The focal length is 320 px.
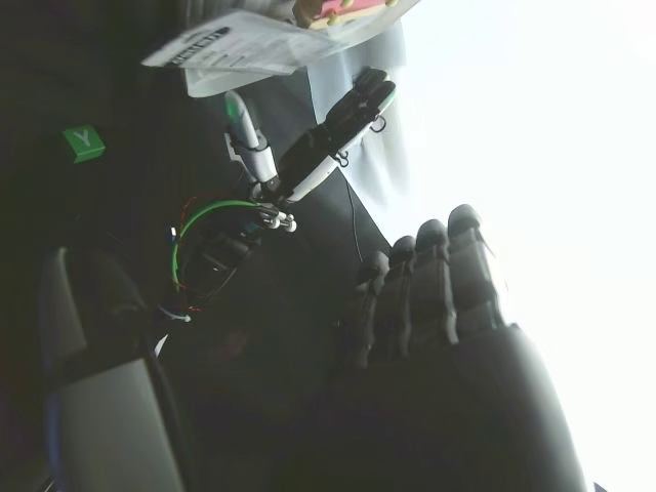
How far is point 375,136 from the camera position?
52.3cm
